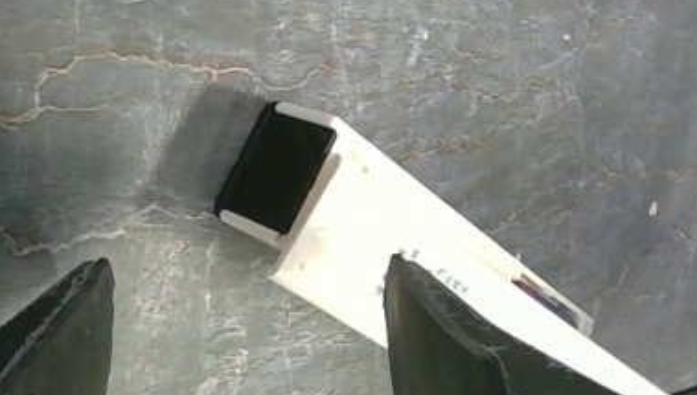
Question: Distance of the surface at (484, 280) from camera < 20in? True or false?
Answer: true

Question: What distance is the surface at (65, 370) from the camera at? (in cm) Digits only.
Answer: 10.3

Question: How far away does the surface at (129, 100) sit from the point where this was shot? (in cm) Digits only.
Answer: 15.1

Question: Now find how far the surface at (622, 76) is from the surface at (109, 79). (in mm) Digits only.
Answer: 205

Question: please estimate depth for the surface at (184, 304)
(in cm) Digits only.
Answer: 17.4

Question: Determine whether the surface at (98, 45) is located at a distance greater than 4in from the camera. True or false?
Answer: true

